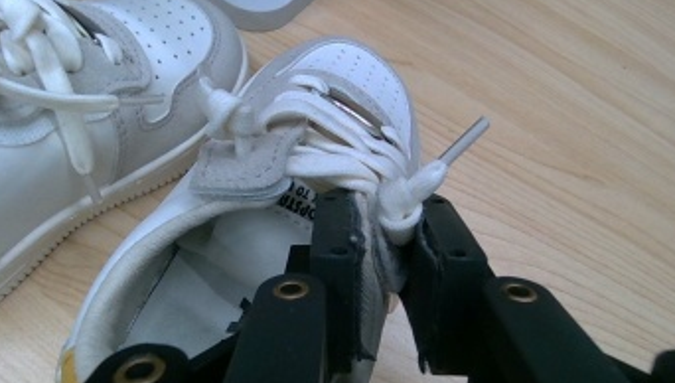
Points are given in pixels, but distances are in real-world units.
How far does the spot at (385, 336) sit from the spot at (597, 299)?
Approximately 9.9 cm.
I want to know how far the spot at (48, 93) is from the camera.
Estimated at 10.7 cm.
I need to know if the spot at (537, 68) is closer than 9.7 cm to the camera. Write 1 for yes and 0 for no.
0
